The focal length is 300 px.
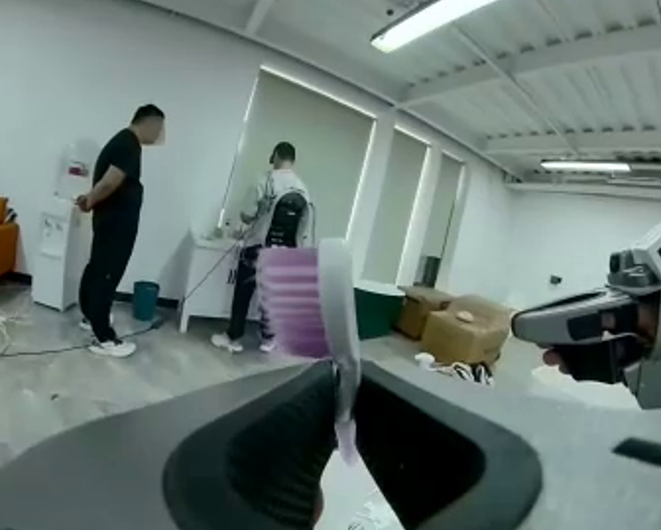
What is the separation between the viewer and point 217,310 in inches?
92.95

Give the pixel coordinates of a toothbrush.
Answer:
(327, 312)

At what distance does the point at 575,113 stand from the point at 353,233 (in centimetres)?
278.3

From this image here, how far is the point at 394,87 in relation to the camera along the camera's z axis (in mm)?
2880

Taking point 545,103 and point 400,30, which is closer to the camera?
point 400,30

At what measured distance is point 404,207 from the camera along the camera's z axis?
3.79 m

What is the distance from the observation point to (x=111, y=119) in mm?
1957

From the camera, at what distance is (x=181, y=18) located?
195.8 cm

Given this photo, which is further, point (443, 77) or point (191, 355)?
point (443, 77)

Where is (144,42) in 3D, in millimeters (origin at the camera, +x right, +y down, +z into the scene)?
(-1640, -1863, 1885)

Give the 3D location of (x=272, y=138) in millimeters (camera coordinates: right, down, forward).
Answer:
(-583, -1237, 2734)

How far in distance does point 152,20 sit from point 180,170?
140.3cm

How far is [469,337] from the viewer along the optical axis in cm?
259.5

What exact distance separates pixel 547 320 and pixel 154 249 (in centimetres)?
279.3

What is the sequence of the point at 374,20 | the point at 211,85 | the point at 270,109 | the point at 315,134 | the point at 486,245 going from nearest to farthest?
1. the point at 374,20
2. the point at 211,85
3. the point at 270,109
4. the point at 315,134
5. the point at 486,245

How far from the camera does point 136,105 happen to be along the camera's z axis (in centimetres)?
202.8

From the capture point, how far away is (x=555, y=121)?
2.58 m

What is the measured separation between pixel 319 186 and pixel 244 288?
4.940ft
